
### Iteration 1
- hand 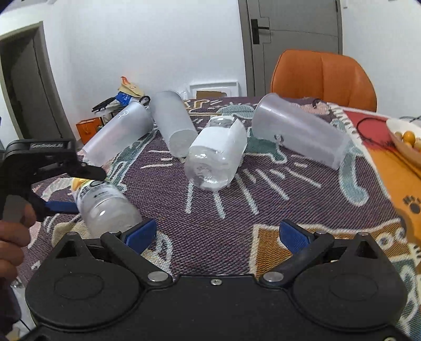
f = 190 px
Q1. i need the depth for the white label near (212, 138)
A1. Approx. 9.3 in

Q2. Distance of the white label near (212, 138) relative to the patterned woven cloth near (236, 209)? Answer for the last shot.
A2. Approx. 3.5 in

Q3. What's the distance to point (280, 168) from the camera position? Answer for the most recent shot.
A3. Approx. 10.4 in


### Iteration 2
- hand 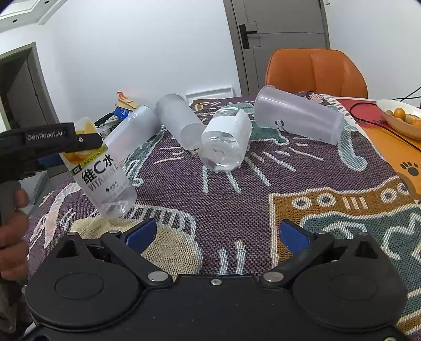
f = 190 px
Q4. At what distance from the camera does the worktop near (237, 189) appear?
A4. Approx. 9.3 in

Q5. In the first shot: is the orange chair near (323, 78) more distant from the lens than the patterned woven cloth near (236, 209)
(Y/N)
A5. Y

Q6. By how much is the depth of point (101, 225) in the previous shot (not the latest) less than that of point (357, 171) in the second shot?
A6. 2.0 in

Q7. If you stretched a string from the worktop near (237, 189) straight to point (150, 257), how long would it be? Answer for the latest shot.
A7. Approx. 5.1 in

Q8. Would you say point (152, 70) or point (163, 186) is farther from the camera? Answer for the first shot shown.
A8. Point (152, 70)

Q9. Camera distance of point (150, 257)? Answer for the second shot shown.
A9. Approx. 6.9 in

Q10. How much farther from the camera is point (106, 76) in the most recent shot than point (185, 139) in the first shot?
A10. 54.8 in

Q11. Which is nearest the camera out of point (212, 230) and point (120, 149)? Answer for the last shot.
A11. Point (212, 230)

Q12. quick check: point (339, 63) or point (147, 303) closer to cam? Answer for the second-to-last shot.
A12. Point (147, 303)

